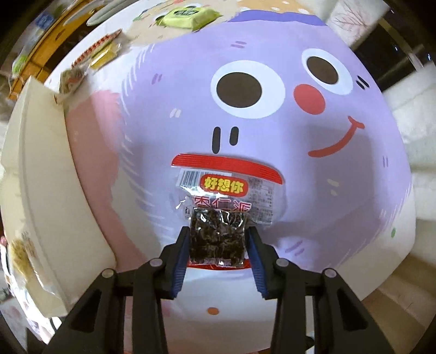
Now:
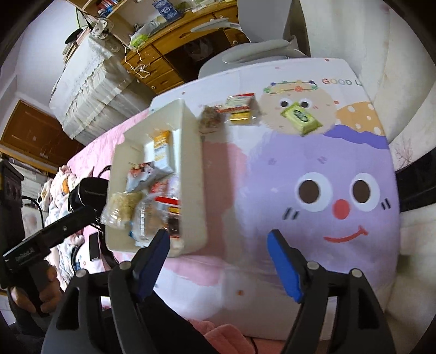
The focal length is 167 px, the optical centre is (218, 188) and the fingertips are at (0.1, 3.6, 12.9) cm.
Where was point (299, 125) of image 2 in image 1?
[186, 19]
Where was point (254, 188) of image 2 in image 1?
[141, 127]
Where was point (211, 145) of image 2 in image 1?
[75, 111]
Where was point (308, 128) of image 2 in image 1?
[202, 20]
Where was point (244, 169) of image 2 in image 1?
[118, 111]
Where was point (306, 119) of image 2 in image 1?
[195, 11]
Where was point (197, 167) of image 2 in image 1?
[60, 148]
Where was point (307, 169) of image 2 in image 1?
[221, 62]
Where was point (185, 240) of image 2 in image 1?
[59, 279]
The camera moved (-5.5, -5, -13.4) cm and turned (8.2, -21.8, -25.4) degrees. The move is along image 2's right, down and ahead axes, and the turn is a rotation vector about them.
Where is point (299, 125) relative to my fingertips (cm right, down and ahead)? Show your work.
In image 1: (186, 19)
Lens distortion: too large to triangulate
Depth by eye ≈ 26.4 cm
Right of the camera ≈ 14.8 cm
Down from the camera ≈ -11.4 cm
From the fingertips = (right, down, depth) − fingertips = (14.8, -11.4, 26.4) − (0.1, 3.6, 12.9) = (14.7, -15.0, 13.5) cm
Between the fingers? no
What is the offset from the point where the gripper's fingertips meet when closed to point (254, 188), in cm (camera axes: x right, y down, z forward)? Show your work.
In image 1: (141, 127)
Lens distortion: too large to triangulate
Depth by eye ≈ 29.2 cm
Right of the camera = (x − centre x) × depth ÷ focal length = (254 − 218) × 29.2 ÷ 167 = 6.3 cm
Down from the camera = (y − centre y) × depth ÷ focal length = (188 − 188) × 29.2 ÷ 167 = 0.0 cm
From the fingertips = (right, down, depth) − fingertips = (6.3, 0.0, 29.2) − (0.1, 3.6, 12.9) = (6.2, -3.6, 16.3) cm
Between the fingers? no
